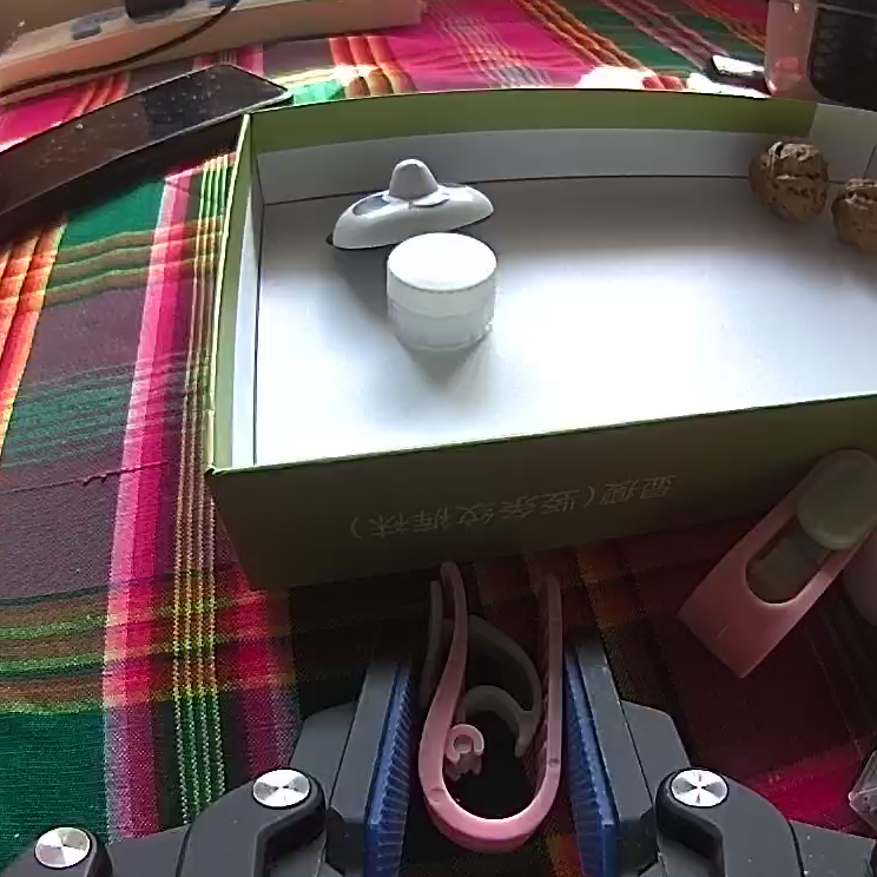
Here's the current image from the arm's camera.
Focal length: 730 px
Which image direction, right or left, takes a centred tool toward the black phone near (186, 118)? left
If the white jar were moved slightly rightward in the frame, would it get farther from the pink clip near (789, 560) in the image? no
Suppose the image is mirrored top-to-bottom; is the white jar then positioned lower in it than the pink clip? yes
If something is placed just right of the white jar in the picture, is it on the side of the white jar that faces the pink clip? yes
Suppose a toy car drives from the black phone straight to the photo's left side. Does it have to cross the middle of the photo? no
